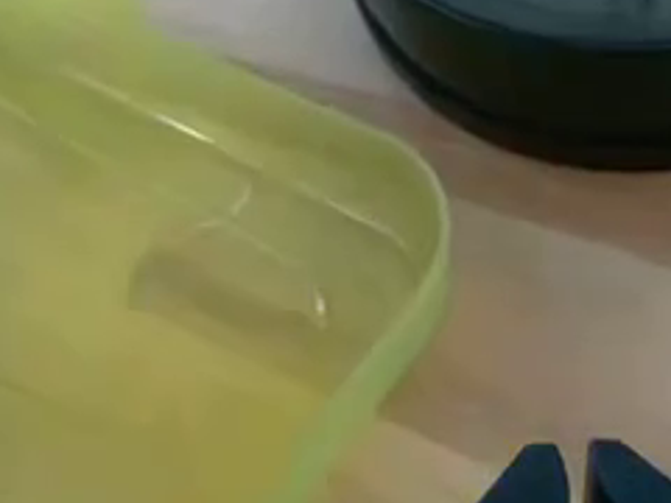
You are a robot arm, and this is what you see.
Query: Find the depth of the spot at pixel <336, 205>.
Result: Estimated at 18.1cm.
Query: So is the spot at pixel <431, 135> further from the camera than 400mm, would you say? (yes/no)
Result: No
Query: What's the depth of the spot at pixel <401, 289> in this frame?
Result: Approximately 16.6cm.
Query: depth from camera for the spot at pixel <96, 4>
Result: 23.3cm or so.
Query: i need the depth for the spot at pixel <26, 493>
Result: Looks like 16.7cm.
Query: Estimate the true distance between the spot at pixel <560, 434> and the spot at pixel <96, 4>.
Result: 15.6cm or so.
